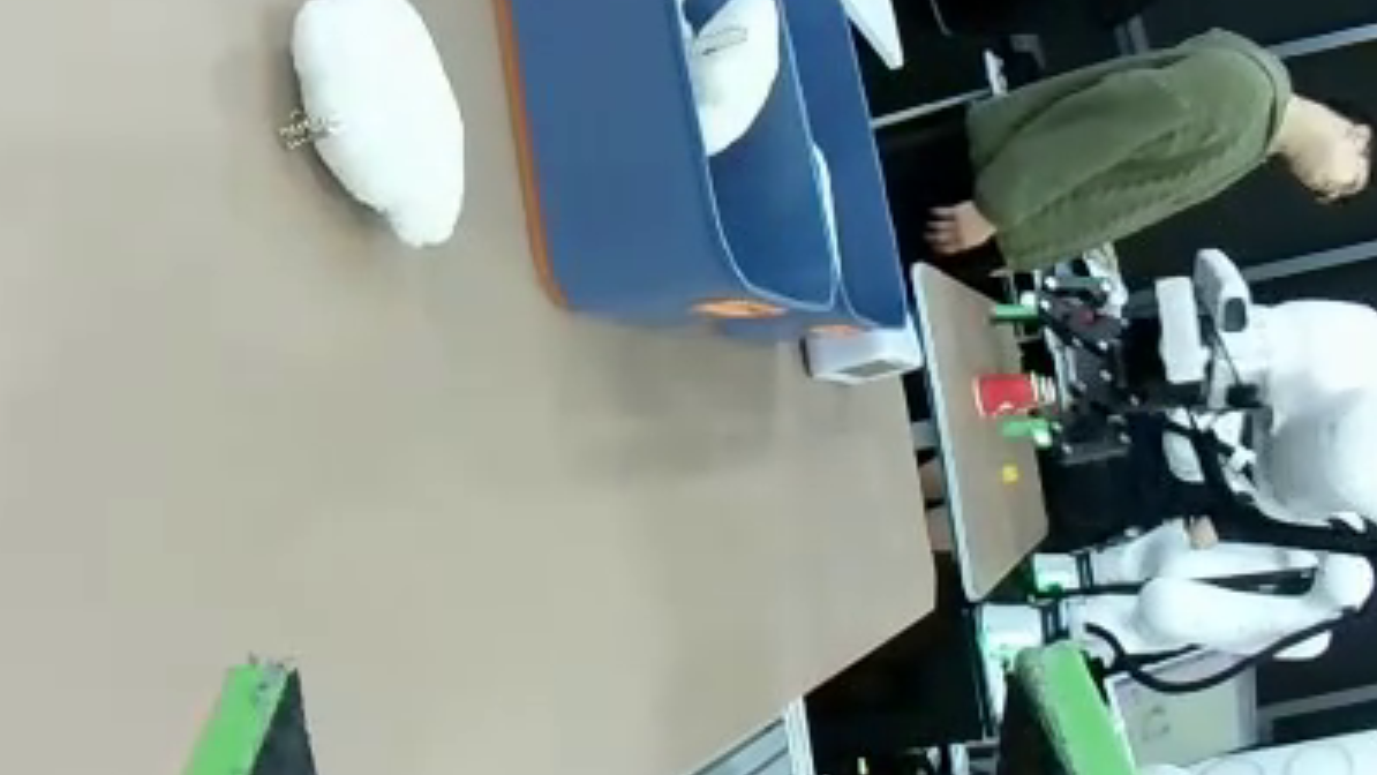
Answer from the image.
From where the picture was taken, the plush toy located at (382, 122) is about 0.45 metres away.
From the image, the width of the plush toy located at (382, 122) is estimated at 0.06 metres.
